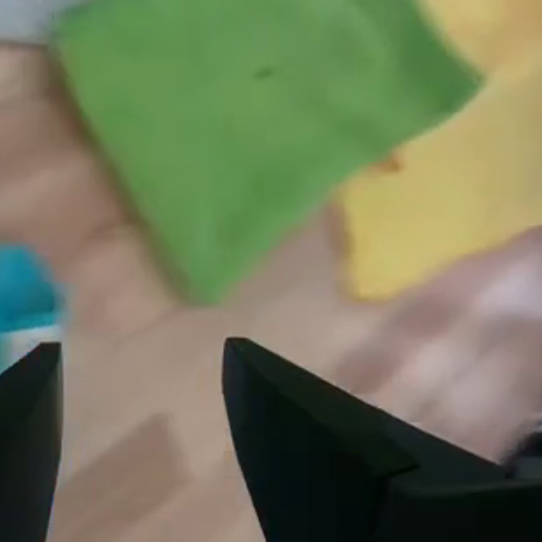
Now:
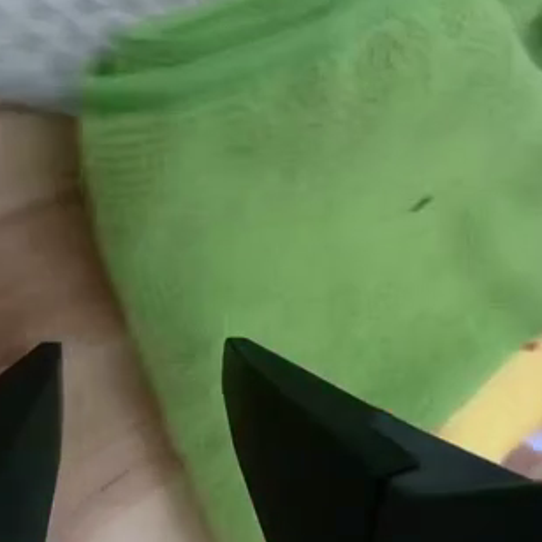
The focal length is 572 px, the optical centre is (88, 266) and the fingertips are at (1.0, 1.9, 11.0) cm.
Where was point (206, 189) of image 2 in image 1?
[117, 75]
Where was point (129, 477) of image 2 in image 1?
[112, 228]
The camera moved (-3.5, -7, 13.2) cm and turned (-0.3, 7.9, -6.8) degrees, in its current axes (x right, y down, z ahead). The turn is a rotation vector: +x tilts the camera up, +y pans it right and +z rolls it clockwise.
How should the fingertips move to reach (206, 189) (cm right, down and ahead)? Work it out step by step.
In image 1: (117, 75)
Lens distortion: small
Without the rotation = (117, 75) rotated by (0.3, -7.9, 6.8) degrees = (61, 72)
Shift in x = 61 - 206 = -145 px
Pixels from centre = 61 - 88 = -27 px
Depth = (focal length * move right - pixels from centre * move ahead) / shift = (572 * (-3.5) - (-27) * 13.2) / (-145) = (-2002 - (-356.4)) / (-145) = -1645.6 / (-145) = 11.3 cm
Right of the camera = (x - centre x) * depth / focal length = (206 - 88) * 11.3 / 572 = 2.3 cm
Down from the camera = (y - centre y) * depth / focal length = (189 - 266) * 11.3 / 572 = -1.5 cm
Offset = (right, down, depth) - fingertips = (2.3, -1.5, 11.3) - (1.0, 1.9, 11.0) = (1.3, -3.4, 0.3) cm
Is that point where the fingertips would close? no
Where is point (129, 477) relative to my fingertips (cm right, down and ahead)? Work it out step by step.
In image 1: (112, 228)
Lens distortion: small
Without the rotation = (112, 228) rotated by (0.3, -7.9, 6.8) degrees = (38, 223)
Shift in y = 223 - 477 = -254 px
Pixels from centre = 223 - 266 = -43 px
Depth = (focal length * move down - pixels from centre * move ahead) / shift = (572 * (-7) - (-43) * 13.2) / (-254) = (-4004 - (-567.6)) / (-254) = -3436.4 / (-254) = 13.5 cm
Right of the camera = (x - centre x) * depth / focal length = (129 - 88) * 13.5 / 572 = 1.0 cm
Down from the camera = (y - centre y) * depth / focal length = (477 - 266) * 13.5 / 572 = 5.0 cm
Offset = (right, down, depth) - fingertips = (1.0, 5.0, 13.5) - (1.0, 1.9, 11.0) = (0.0, 3.1, 2.5) cm
Is that point where the fingertips would close? no
